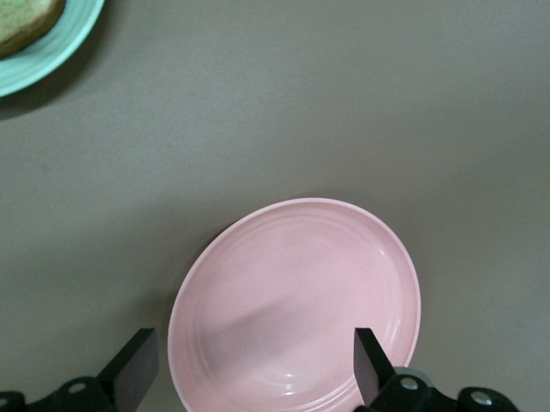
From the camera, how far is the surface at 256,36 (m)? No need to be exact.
0.24 meters
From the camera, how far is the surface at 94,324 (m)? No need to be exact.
0.23 meters
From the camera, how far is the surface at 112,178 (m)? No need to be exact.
0.22 meters
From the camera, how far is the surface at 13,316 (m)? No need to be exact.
0.21 meters
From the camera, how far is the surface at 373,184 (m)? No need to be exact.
0.28 meters
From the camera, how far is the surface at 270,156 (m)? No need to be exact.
0.25 meters
